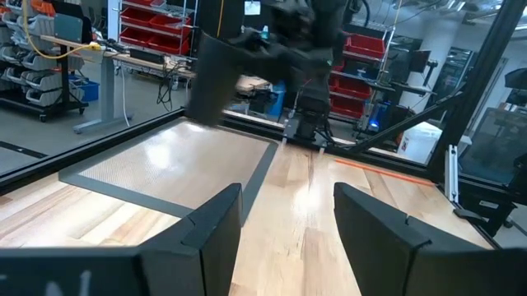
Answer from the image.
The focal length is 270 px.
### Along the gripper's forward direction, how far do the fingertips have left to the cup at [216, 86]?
31.6 cm

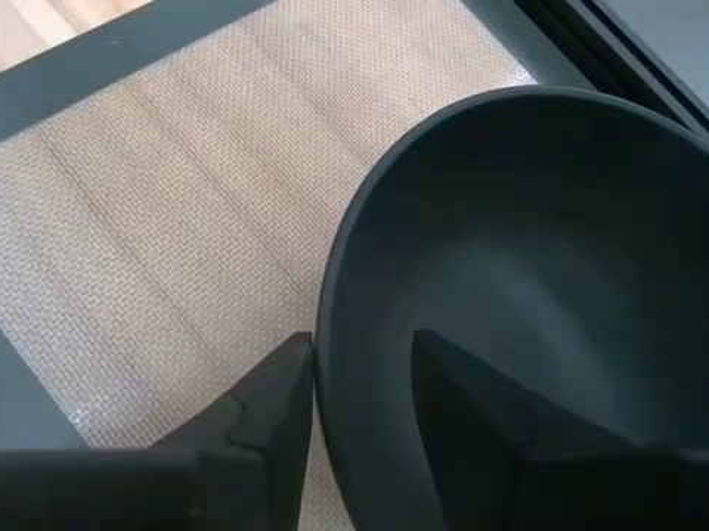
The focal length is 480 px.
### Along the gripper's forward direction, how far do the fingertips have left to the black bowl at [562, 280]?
4.6 cm

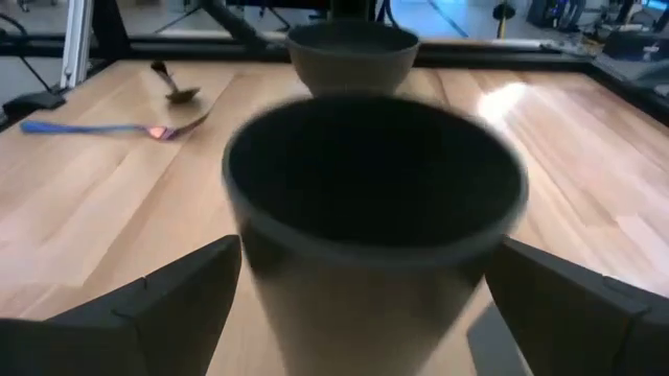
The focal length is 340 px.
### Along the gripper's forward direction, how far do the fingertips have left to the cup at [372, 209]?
2.9 cm

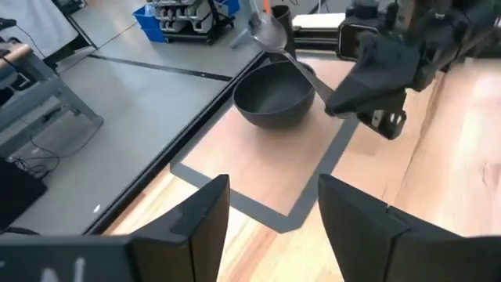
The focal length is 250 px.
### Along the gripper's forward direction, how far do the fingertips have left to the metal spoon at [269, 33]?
21.6 cm

